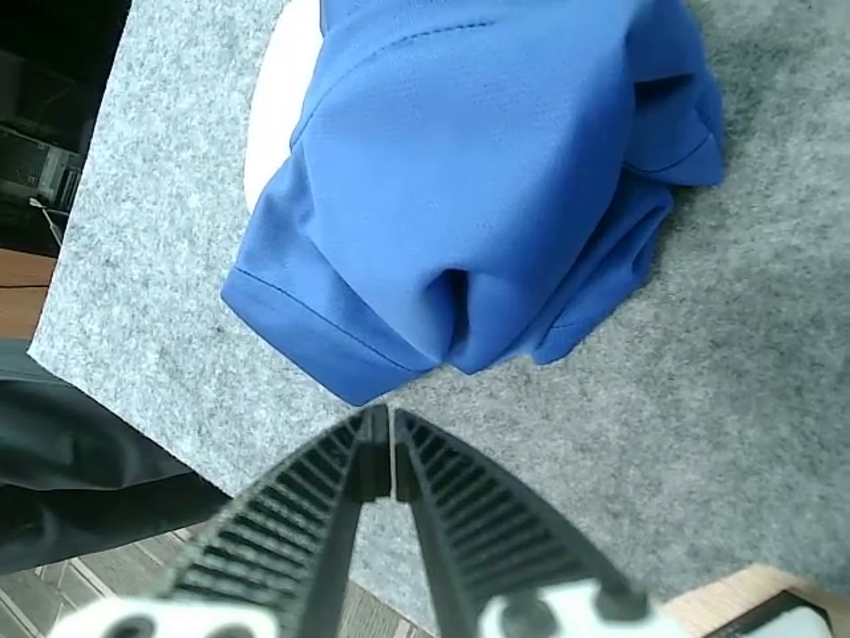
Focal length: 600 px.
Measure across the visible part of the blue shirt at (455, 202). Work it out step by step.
True size ≈ 15.7 cm
Edges: (247, 202), (672, 202)
Size in pixels = 672 − 247 = 425 px
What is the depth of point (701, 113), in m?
0.20
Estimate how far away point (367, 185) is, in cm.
17.4
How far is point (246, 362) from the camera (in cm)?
31.7
